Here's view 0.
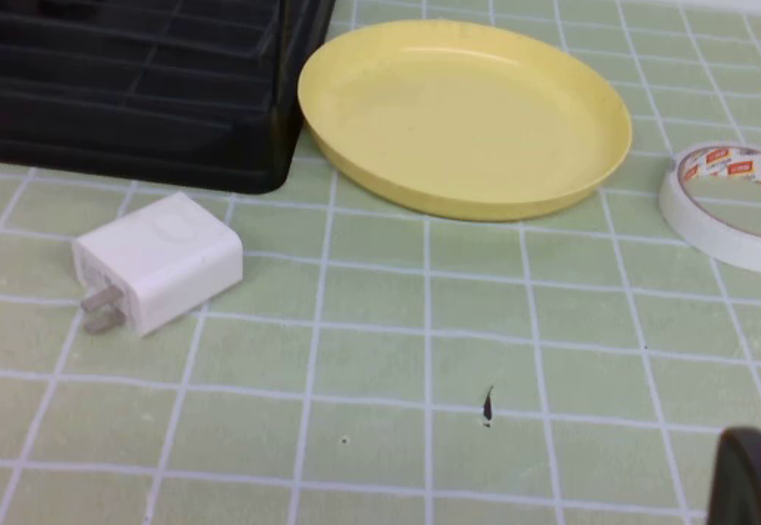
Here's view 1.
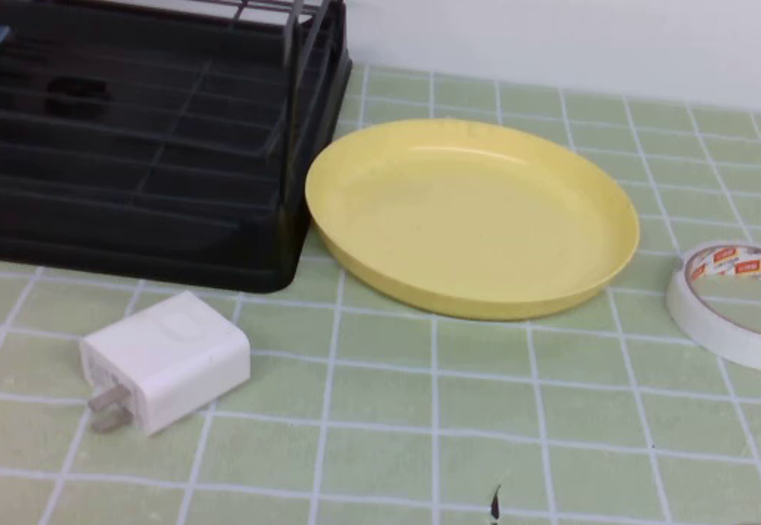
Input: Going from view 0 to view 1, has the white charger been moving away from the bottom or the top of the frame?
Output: the top
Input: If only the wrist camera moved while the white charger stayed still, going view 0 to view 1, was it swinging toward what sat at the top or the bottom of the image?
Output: the top
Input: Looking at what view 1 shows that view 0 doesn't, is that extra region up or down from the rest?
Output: up
